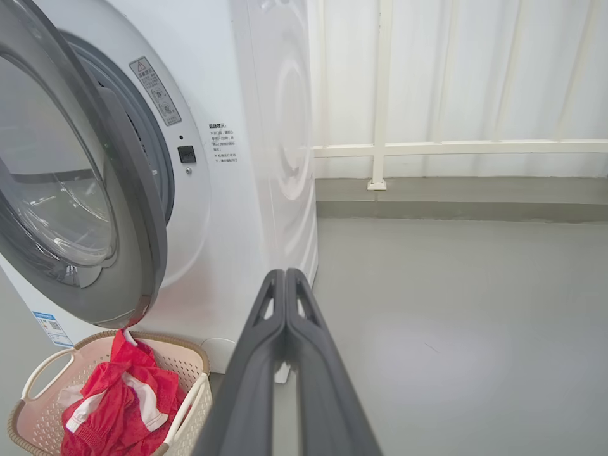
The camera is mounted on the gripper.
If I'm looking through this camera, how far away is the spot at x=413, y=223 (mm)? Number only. 1272
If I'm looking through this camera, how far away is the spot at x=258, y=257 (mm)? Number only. 469
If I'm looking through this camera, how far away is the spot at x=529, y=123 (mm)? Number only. 1289
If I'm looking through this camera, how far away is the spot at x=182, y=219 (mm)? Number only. 484
